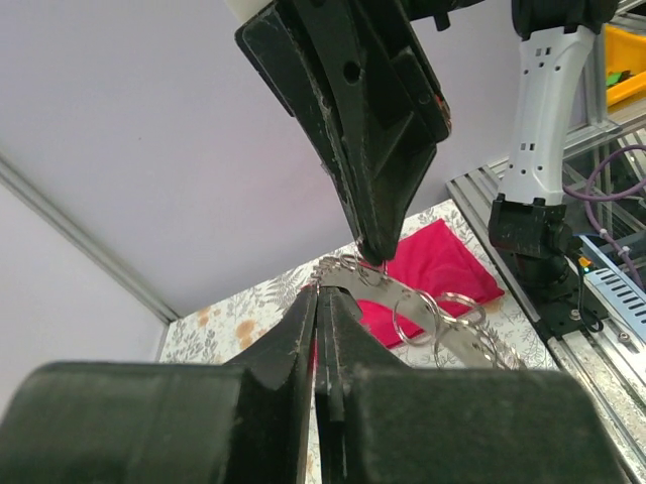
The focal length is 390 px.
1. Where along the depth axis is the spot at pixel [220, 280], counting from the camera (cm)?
93.8cm
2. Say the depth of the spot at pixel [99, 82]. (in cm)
66.1cm
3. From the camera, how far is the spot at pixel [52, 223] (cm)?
78.3cm
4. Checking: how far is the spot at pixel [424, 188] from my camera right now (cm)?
83.1cm
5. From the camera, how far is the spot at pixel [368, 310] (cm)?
65.2cm
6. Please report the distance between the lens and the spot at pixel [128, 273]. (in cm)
89.8cm
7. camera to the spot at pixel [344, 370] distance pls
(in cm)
7.3cm
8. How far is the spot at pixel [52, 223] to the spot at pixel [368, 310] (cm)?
65.3cm
